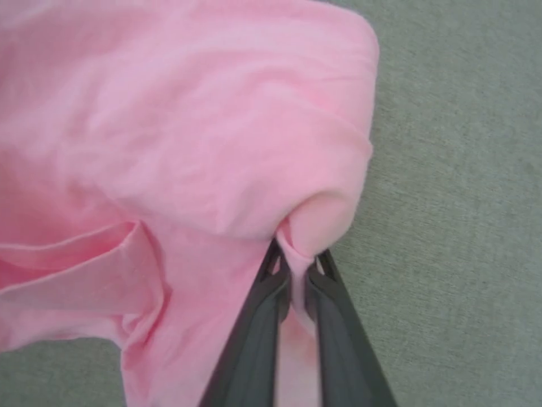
How far into the scene is the spot at x=98, y=378, counting from the camera? (Unit: mm) Reply in plain English.

From where the picture was taken, the spot at x=98, y=378 is about 146 mm away.

I need the depth offset of the spot at x=471, y=249 relative to the spot at x=170, y=321, please. (Unit: mm) Reply in plain English.

Subtracting the depth of the spot at x=170, y=321 from that of the spot at x=471, y=249 gives 31 mm.

The spot at x=87, y=315 — depth? (Unit: mm) Reply in plain English.

The camera sees the spot at x=87, y=315 at a depth of 131 mm.

